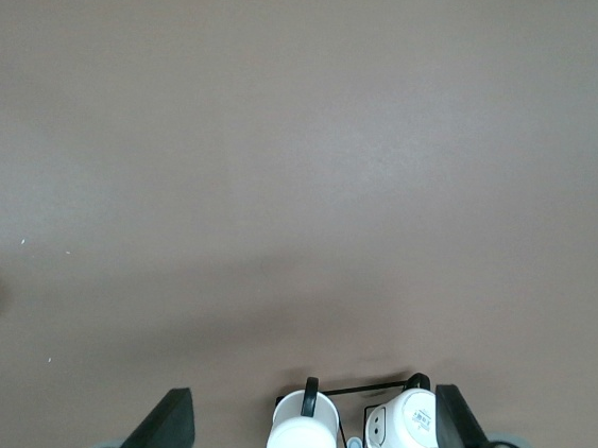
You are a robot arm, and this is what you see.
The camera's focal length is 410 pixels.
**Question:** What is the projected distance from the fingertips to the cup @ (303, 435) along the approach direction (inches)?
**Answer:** 12.7 in.

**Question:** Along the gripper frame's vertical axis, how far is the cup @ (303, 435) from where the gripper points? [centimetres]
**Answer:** Down: 21.9 cm.

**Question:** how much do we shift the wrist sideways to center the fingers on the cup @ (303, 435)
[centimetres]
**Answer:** Left: 3.5 cm.

